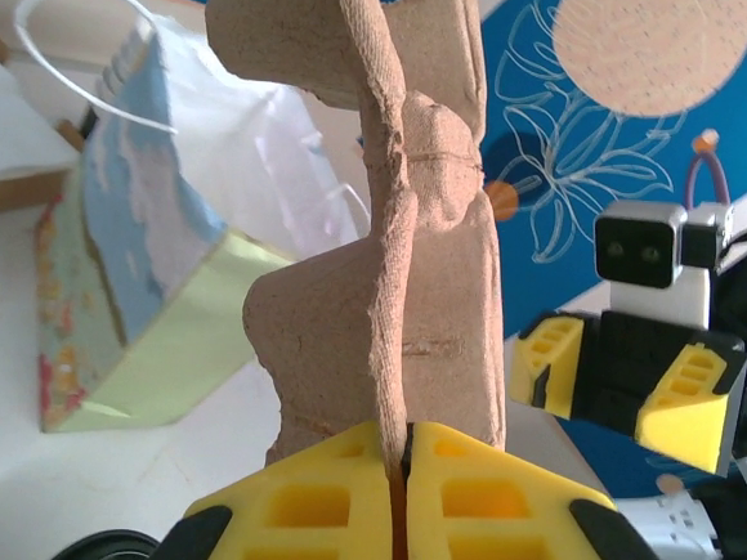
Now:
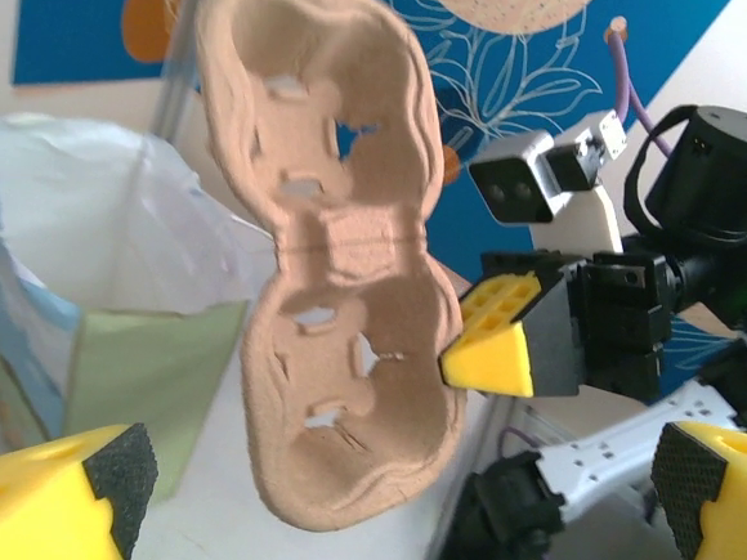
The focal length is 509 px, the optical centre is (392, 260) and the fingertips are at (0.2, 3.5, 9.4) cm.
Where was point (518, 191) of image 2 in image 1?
[644, 253]
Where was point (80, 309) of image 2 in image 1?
[225, 225]
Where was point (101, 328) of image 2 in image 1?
[233, 250]
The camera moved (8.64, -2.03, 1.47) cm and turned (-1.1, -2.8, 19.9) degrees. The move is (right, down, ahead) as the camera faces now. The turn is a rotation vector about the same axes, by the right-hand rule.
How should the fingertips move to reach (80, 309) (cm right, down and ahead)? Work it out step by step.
Same point in image 1: (225, 225)
Lens distortion: small
Corrected for the turn = (225, 225) rotated by (1.1, 2.8, -19.9) degrees = (248, 270)
Shift in x = 248 - 80 = 168 px
Pixels from centre = 248 - 392 = -144 px
Depth = (focal length * move right - pixels from centre * move ahead) / shift = (509 * 8.64 - (-144) * 1.47) / 168 = (4397.76 - (-211.68)) / 168 = 4609.44 / 168 = 27.4 cm
Right of the camera: about -17.0 cm
Down from the camera: about 2.7 cm
From the fingertips = (right, down, depth) - fingertips = (-17.0, 2.7, 27.4) - (0.2, 3.5, 9.4) = (-17.2, -0.8, 18.0) cm
Between the fingers? no
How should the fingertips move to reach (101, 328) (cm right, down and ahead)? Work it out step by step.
Same point in image 1: (233, 250)
Lens distortion: small
Corrected for the turn = (233, 250) rotated by (1.1, 2.8, -19.9) degrees = (264, 290)
Shift in x = 264 - 101 = 163 px
Pixels from centre = 264 - 392 = -128 px
Depth = (focal length * move right - pixels from centre * move ahead) / shift = (509 * 8.64 - (-128) * 1.47) / 163 = (4397.76 - (-188.16)) / 163 = 4585.92 / 163 = 28.1 cm
Right of the camera: about -16.2 cm
Down from the camera: about 3.8 cm
From the fingertips = (right, down, depth) - fingertips = (-16.2, 3.8, 28.1) - (0.2, 3.5, 9.4) = (-16.4, 0.3, 18.7) cm
Between the fingers? no
